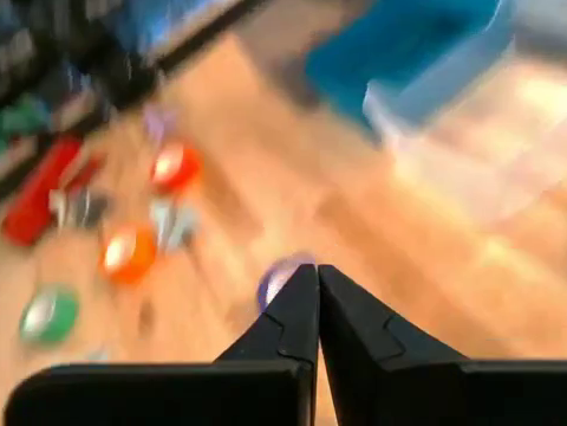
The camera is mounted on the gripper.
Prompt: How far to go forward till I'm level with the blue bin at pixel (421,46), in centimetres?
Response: 39.2 centimetres.

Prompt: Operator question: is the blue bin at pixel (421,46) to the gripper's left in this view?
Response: No.

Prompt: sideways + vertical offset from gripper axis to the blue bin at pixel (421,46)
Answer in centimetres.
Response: 14.9 centimetres to the right, 8.3 centimetres up.

